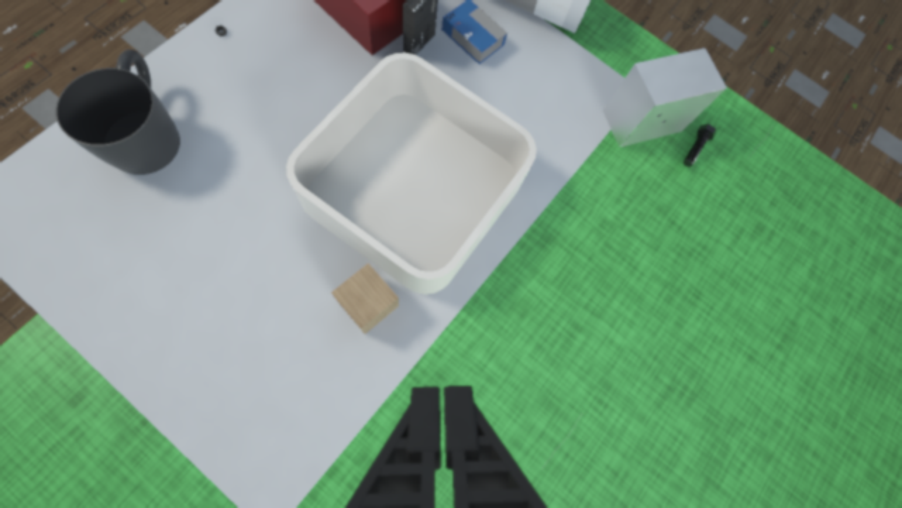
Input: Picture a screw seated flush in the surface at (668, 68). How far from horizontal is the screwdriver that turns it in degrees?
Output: 90°
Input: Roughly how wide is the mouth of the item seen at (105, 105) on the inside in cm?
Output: 6.9 centimeters
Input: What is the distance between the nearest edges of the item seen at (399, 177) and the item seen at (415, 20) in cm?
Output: 4.1 centimeters
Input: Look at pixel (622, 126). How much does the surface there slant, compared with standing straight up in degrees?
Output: 0°
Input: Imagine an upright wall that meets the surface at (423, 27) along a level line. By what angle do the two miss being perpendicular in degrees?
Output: 90°
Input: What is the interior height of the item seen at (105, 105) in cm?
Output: 5.3 centimeters
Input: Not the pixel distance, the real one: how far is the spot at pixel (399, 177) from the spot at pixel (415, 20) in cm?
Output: 14.4 centimeters
